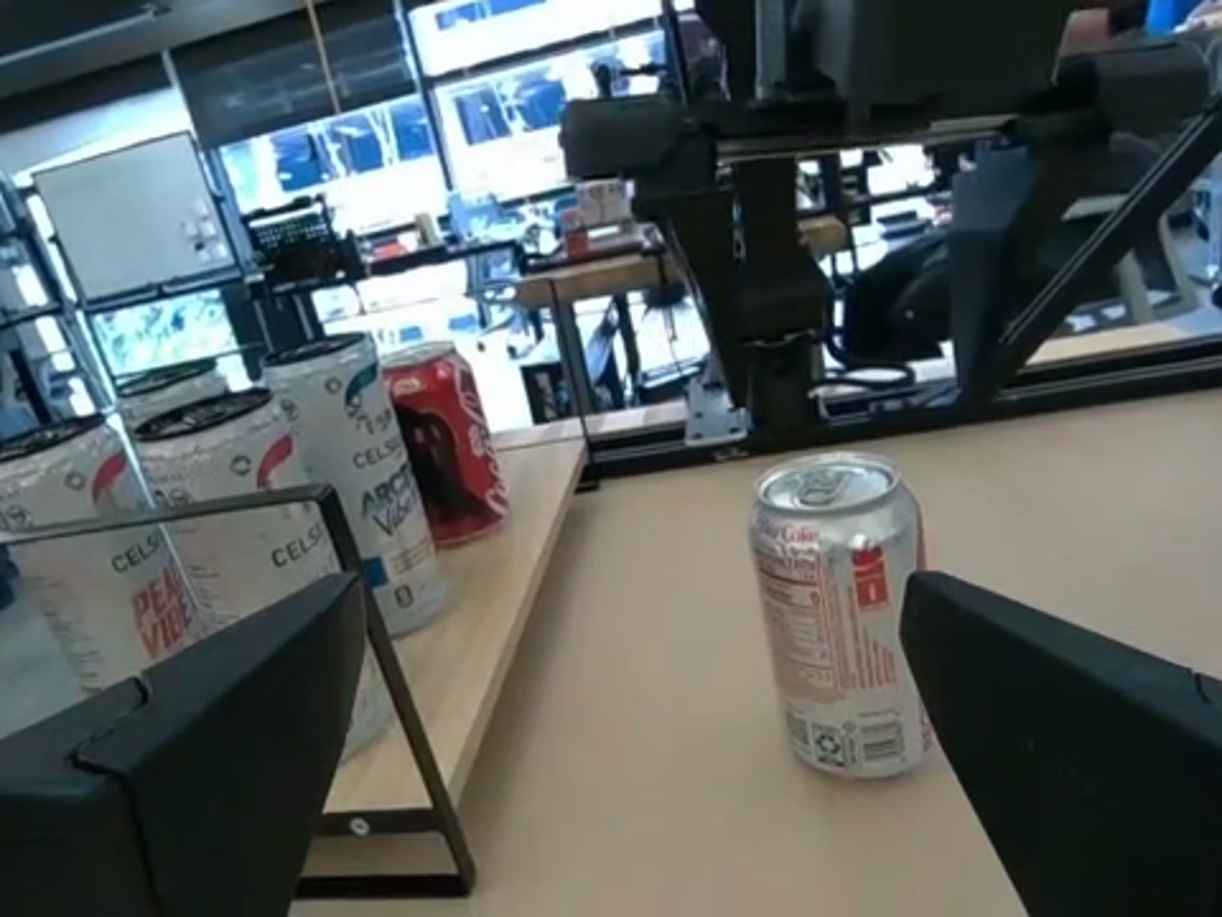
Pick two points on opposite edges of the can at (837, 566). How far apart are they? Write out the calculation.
Actual span ≈ 13.6 cm
Edge pixels: (829, 452), (854, 777)
Span in pixels = √((854 - 829)² + (777 - 452)²) = 326 px
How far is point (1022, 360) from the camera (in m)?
0.641
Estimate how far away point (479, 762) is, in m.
0.412
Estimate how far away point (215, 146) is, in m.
4.288
